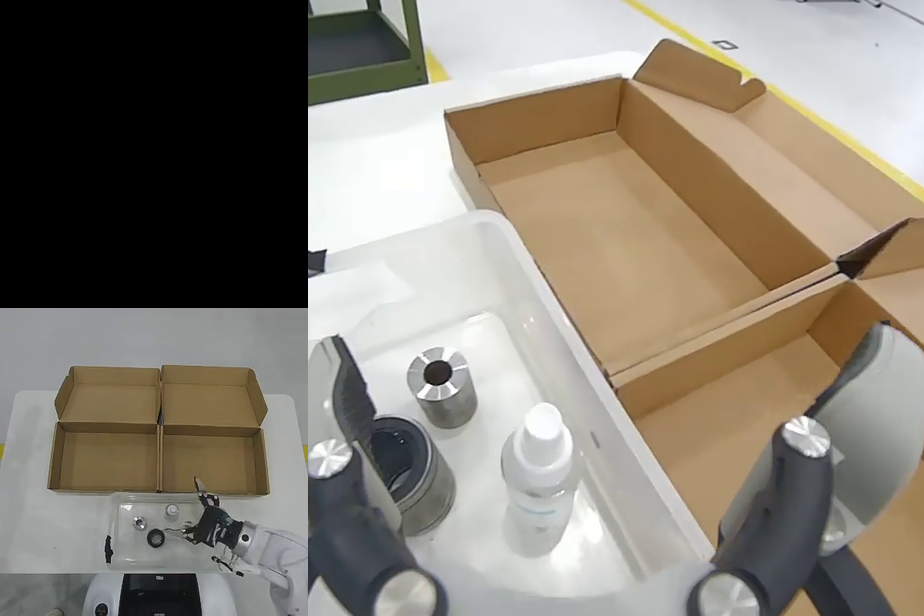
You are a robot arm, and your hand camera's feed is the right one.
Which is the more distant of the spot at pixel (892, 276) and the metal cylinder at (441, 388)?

I'd go with the spot at pixel (892, 276).

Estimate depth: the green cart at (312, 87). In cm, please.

81.8 centimeters from the camera.

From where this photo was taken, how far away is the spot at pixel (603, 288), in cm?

38.2 centimeters from the camera.

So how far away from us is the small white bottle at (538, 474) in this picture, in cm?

Estimated at 18.0 centimeters.

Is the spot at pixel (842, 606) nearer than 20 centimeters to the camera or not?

yes

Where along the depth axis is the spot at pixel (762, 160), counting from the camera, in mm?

The camera is 479 millimeters from the spot at pixel (762, 160).

